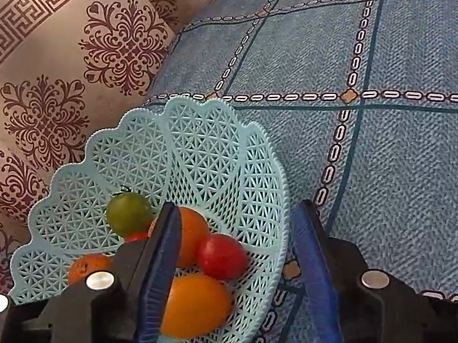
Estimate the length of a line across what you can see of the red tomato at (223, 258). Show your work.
Physical size ~ 2.9 cm
Edges: (199, 247), (246, 270)
Apparent size = sqrt((246 - 199)**2 + (270 - 247)**2) = 52 px
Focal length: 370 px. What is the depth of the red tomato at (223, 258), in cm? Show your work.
Depth = focal length * physical size / apparent size = 370 * 2.9 / 52 = 20.6 cm
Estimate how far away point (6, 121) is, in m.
0.36
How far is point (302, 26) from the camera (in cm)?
33.9
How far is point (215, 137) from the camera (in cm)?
24.6
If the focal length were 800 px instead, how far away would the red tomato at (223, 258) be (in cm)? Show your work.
Depth = focal length * physical size / apparent size = 800 * 2.9 / 52 = 44.6 cm
